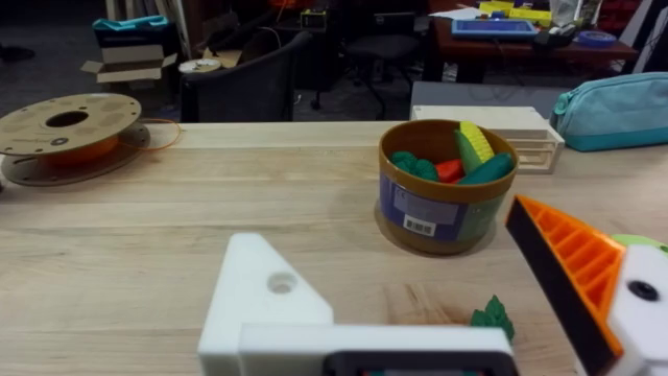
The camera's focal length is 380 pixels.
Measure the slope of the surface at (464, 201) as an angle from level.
85 degrees
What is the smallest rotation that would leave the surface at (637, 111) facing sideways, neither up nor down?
23 degrees
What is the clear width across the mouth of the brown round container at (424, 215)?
12.9 cm
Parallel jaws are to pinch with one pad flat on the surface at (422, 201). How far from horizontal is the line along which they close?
4 degrees
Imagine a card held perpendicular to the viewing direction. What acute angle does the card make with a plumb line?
35 degrees
